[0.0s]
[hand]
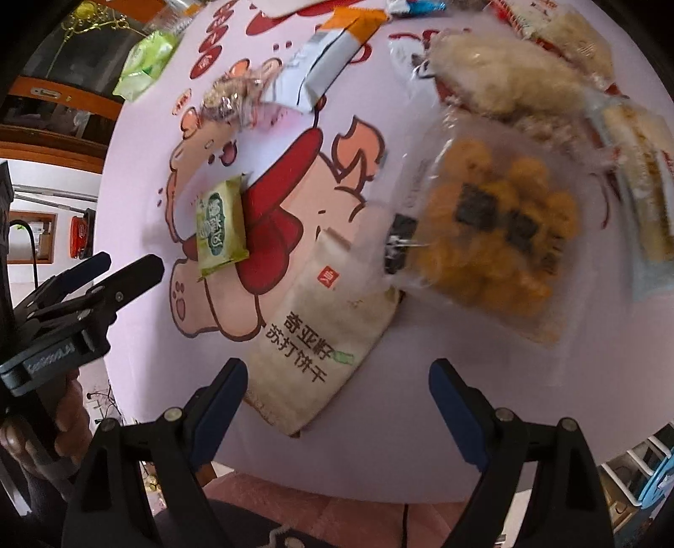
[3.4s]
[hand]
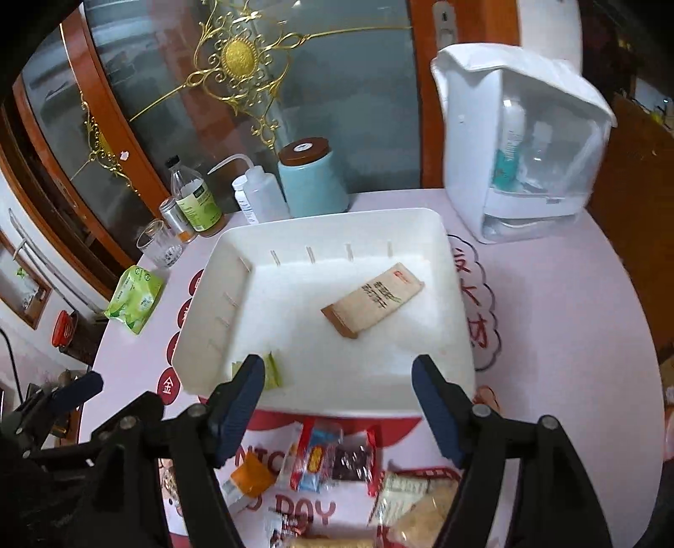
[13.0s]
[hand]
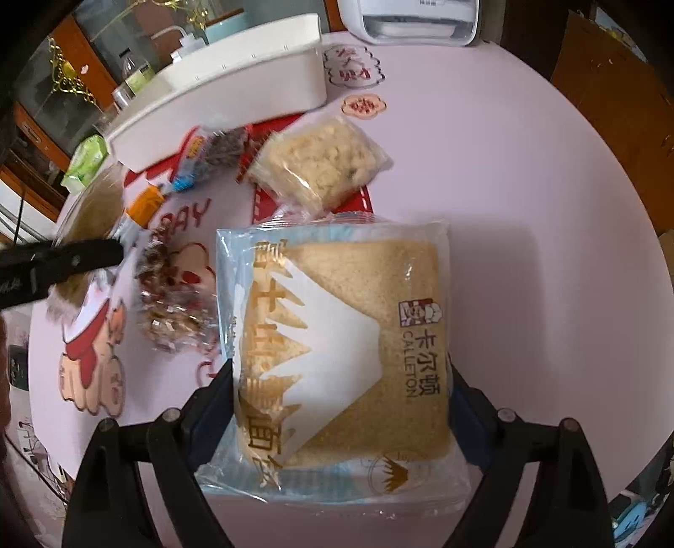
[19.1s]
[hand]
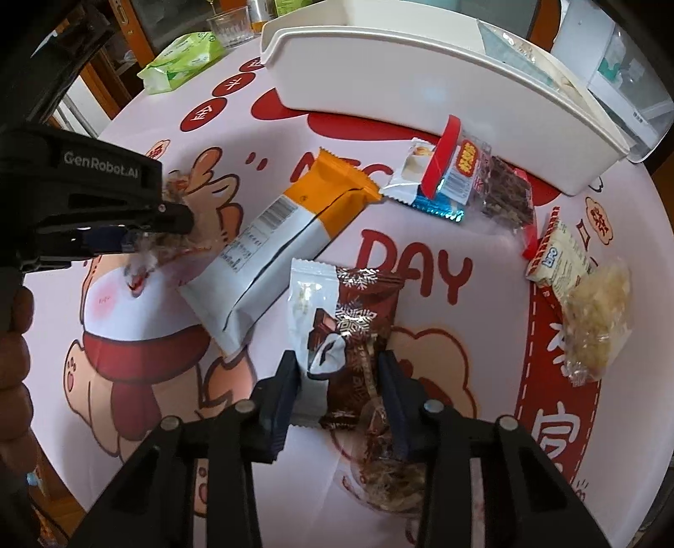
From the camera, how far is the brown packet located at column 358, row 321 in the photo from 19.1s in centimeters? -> about 11.0 cm
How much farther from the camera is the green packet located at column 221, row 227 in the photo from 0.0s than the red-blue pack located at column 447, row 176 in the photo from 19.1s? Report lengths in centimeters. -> 2.6 cm
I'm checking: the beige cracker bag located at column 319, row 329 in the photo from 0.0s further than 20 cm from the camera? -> no
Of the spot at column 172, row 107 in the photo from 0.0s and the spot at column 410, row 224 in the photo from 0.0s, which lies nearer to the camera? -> the spot at column 410, row 224 in the photo from 0.0s
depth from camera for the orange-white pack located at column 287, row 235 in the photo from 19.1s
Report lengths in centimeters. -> about 12.9 cm
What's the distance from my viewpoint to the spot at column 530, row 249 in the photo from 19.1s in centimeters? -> about 13.0 cm
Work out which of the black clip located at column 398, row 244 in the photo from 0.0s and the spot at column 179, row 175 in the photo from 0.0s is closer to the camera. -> the black clip located at column 398, row 244 in the photo from 0.0s
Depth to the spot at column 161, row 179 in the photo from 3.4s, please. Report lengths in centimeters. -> about 48.5 cm
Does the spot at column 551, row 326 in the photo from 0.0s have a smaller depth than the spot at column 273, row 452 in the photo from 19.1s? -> no
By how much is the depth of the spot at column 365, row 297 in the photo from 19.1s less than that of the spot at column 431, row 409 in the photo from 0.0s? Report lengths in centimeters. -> 2.0 cm
